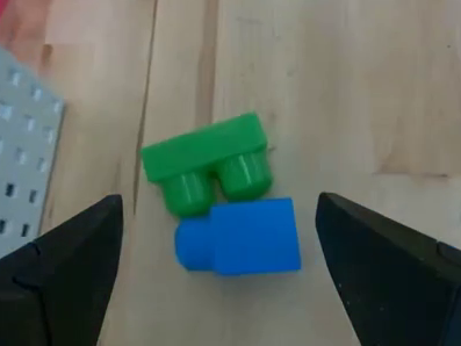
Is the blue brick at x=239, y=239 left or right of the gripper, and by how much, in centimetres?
Close to 1.3 centimetres right.
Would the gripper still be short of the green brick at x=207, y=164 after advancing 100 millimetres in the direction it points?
No
